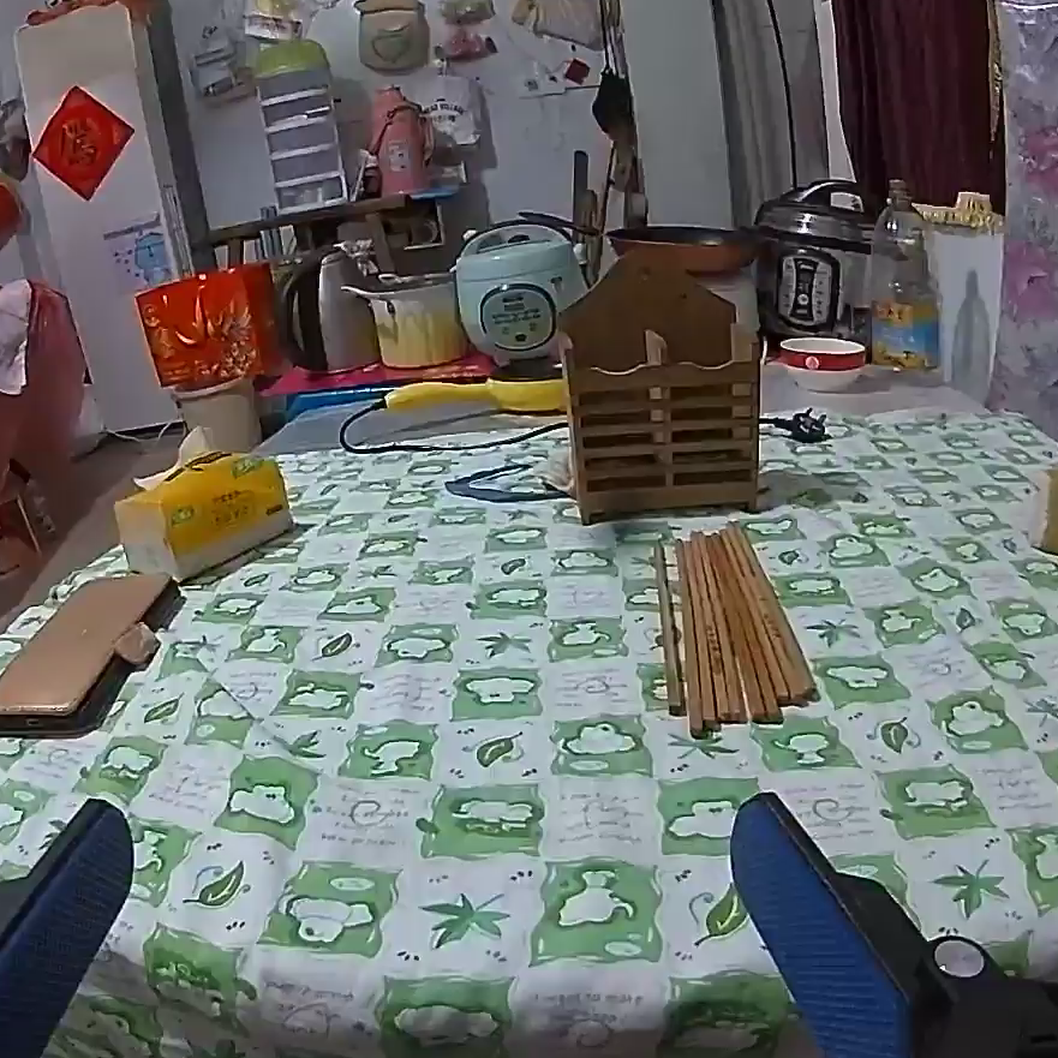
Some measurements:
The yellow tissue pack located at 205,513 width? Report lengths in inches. roughly 3.4 inches
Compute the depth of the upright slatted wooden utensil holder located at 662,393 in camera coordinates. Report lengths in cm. roughly 50.4 centimetres
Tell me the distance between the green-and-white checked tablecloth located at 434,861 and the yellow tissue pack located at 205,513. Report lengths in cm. roughly 36.4 centimetres
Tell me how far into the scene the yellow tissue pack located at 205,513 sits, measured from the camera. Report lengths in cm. roughly 54.2 centimetres
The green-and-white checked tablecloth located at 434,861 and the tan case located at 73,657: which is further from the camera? the tan case
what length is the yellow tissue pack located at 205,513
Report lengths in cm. roughly 14.1 centimetres
